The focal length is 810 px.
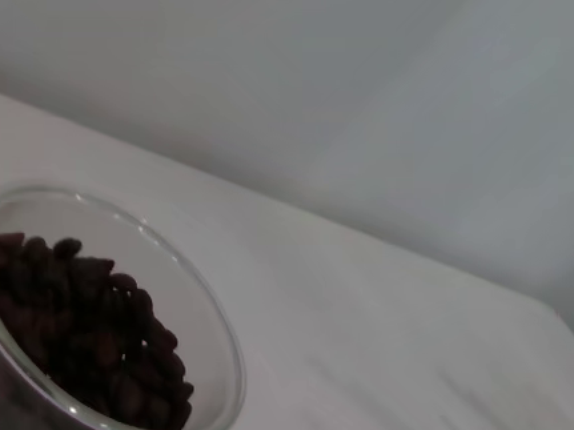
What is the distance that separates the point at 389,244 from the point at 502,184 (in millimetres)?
117

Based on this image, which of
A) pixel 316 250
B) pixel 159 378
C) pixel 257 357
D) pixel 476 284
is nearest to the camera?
pixel 159 378

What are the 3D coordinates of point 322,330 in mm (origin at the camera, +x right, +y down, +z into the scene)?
(21, 68, 475)

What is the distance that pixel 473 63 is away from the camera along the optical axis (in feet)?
1.89

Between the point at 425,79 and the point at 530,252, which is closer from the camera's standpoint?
the point at 425,79

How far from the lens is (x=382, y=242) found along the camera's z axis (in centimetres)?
67.1

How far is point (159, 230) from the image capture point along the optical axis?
422 mm

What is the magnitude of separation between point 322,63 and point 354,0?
4.6cm

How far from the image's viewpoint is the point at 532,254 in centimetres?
81.6

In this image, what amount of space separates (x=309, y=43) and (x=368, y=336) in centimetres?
18.8

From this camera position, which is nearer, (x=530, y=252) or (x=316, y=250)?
(x=316, y=250)

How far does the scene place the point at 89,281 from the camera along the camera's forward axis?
239 mm

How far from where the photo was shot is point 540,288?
87.0 cm

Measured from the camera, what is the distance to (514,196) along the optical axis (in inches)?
28.66

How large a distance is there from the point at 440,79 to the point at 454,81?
15mm

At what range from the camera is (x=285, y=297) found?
0.47 meters

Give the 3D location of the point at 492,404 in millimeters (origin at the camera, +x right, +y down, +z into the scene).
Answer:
(147, 135, 588)
